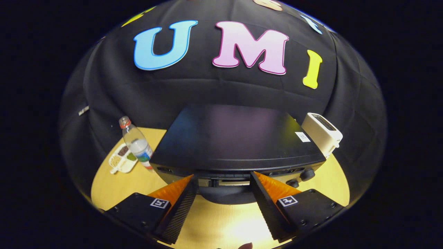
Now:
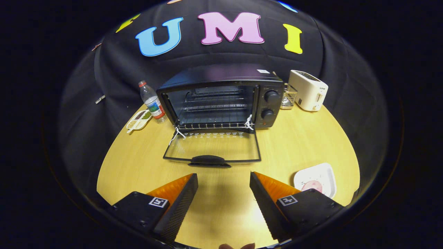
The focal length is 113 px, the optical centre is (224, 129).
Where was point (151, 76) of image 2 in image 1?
[141, 97]
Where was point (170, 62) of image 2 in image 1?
[167, 83]
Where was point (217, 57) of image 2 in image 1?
[228, 87]
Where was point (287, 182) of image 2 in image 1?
hidden
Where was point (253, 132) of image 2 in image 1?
hidden
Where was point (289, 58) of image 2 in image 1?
[304, 94]
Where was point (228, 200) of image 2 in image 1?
out of view
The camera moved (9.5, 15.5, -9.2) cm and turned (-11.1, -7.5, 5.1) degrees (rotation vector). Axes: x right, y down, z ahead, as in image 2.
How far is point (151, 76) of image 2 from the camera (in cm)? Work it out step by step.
In image 1: (141, 97)
Lens distortion: too large to triangulate
Depth by eye ≈ 56.5 cm
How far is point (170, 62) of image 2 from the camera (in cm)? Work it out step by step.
In image 1: (167, 83)
Lens distortion: too large to triangulate
Depth by eye ≈ 51.5 cm
